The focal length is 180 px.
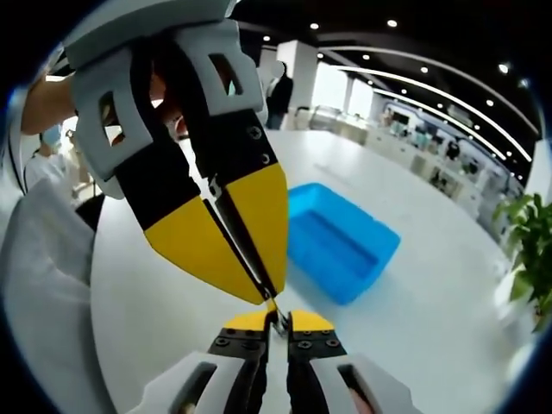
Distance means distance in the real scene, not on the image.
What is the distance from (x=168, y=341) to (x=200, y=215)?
0.550ft

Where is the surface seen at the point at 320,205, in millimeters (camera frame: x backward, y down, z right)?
(-309, -22, 72)

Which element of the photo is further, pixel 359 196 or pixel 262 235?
pixel 359 196

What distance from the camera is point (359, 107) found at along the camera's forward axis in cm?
420.4

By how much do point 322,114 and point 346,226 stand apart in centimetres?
270.1

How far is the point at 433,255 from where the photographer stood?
27.0 cm

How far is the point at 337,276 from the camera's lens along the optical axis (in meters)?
0.18

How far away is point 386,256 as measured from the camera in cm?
18.9

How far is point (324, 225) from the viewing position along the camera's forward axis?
0.30 metres

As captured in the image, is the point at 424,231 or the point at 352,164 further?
the point at 352,164

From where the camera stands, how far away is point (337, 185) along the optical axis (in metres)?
0.43

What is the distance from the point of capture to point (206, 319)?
0.510 feet

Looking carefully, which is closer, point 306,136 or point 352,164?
point 352,164

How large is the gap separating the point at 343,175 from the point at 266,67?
3.95 meters

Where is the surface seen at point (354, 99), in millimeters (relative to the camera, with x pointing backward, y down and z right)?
(-4026, -3350, 2127)

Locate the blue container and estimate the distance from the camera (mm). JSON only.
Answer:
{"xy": [341, 242], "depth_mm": 269}

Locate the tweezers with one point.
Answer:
[269,299]

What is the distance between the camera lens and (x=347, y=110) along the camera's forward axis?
418.9 centimetres

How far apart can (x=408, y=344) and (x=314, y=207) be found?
0.878ft
